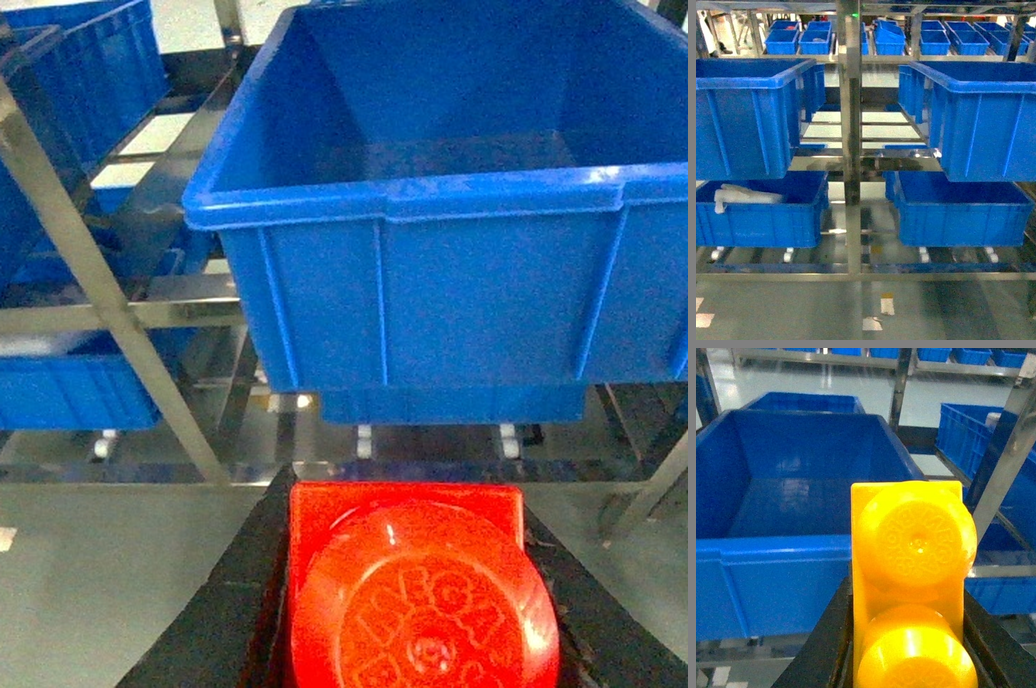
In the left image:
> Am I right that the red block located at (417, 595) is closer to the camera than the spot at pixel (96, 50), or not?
Yes.
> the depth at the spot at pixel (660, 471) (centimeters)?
Roughly 80.5 centimeters.
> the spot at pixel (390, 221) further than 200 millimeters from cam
Yes.
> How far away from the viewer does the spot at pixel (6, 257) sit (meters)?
Depth: 0.572 meters.
